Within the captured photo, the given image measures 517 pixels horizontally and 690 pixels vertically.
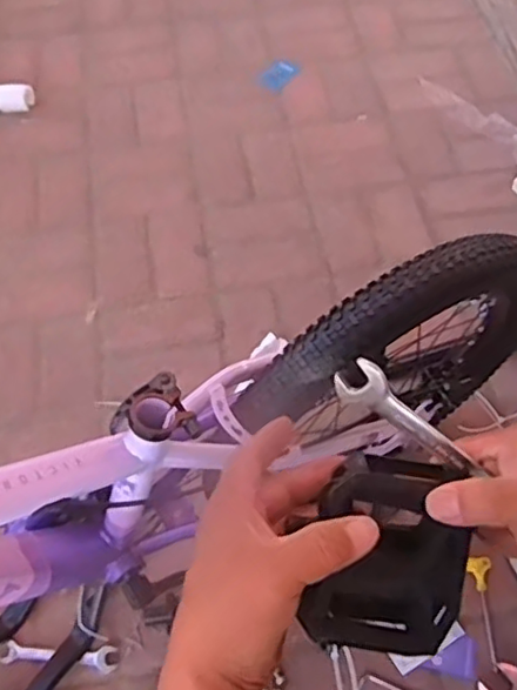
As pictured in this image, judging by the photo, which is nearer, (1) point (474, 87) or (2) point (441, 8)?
(1) point (474, 87)

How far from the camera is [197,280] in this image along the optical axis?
124.4 cm

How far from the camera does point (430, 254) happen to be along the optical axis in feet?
2.158

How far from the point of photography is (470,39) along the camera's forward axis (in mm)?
1612

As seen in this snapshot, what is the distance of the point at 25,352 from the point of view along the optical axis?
1198mm

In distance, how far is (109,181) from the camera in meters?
1.367

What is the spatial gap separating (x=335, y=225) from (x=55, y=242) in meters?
0.502

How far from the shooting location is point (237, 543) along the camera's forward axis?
1.168 feet

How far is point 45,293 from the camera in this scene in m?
1.259

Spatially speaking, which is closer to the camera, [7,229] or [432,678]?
[432,678]

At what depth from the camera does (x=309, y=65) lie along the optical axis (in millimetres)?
1548

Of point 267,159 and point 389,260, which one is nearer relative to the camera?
point 389,260

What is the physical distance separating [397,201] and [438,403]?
64.7cm

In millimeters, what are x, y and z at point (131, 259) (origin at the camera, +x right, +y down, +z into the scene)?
(-224, -149, 1282)

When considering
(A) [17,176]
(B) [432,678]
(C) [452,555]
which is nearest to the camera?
(C) [452,555]

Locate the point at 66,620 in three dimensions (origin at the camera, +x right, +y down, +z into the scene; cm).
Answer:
(-26.6, 38.0, 96.4)

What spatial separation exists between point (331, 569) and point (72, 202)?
1124 millimetres

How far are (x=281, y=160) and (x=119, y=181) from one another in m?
0.310

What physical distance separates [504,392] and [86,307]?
704mm

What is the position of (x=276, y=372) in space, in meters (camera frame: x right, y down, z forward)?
(0.017, 0.025, 0.652)

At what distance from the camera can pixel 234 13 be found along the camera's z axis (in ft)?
5.312

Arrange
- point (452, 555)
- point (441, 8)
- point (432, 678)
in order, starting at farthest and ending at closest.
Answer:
point (441, 8)
point (432, 678)
point (452, 555)

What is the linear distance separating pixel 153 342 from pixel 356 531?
2.807 ft
